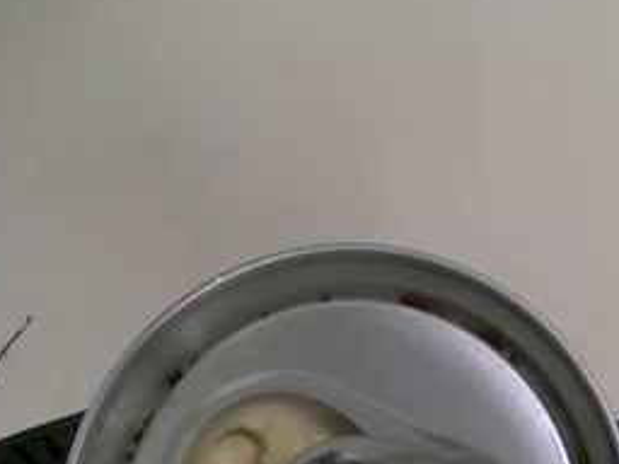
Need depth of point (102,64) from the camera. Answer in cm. around 29.4 centimeters
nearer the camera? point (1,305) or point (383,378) point (383,378)
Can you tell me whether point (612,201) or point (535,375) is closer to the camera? point (535,375)
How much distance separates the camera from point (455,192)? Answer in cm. around 27.3 centimeters
